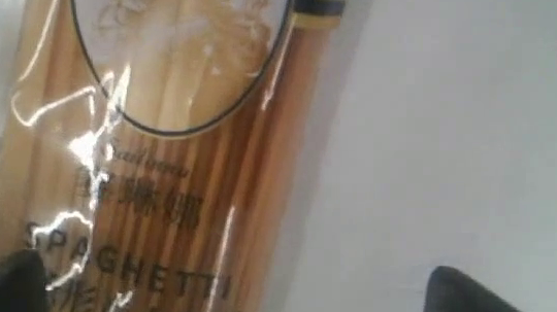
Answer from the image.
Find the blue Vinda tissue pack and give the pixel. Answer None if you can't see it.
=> None
